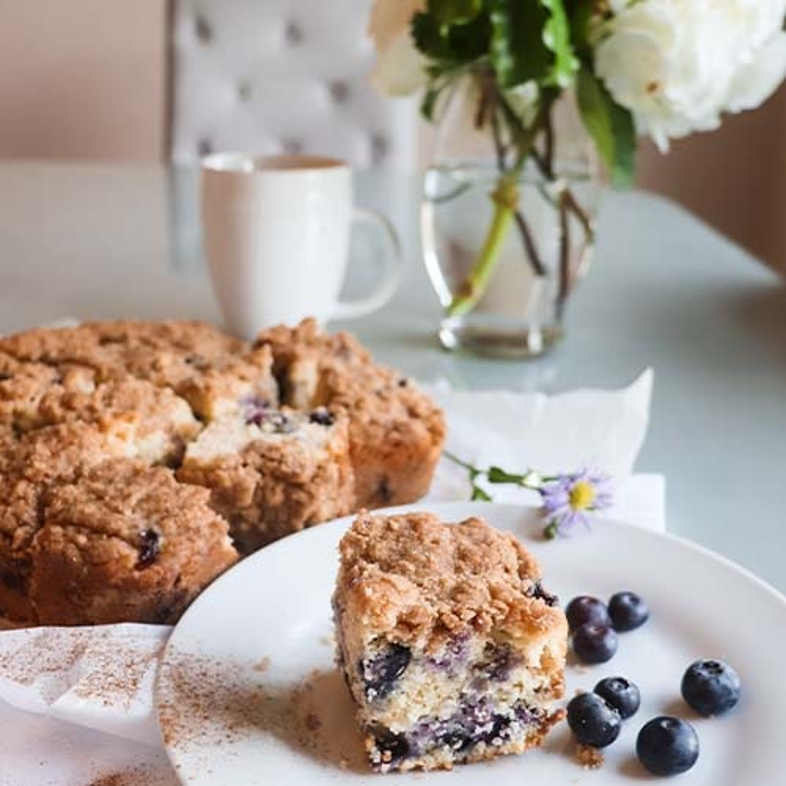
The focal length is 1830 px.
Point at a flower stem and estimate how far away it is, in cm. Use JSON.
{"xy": [499, 222], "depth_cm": 116.3}
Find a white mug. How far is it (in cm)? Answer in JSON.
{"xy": [285, 239], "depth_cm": 116.1}
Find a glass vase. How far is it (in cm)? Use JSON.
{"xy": [525, 238], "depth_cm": 117.2}
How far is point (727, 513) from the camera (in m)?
1.005
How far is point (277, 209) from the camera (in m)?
1.150
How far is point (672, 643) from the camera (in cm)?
86.7
